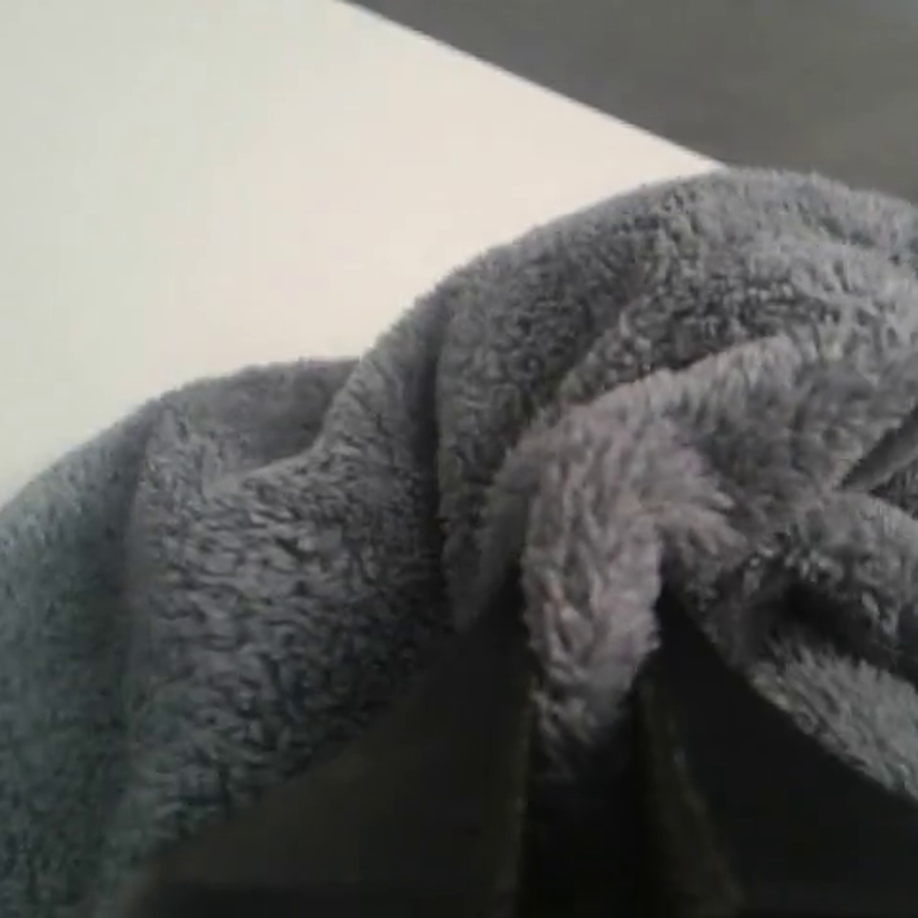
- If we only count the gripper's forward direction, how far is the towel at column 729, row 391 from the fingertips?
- 0.8 cm
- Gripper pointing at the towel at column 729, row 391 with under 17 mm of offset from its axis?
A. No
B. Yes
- A
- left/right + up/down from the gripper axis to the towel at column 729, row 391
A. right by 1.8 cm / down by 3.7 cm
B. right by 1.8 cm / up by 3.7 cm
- B
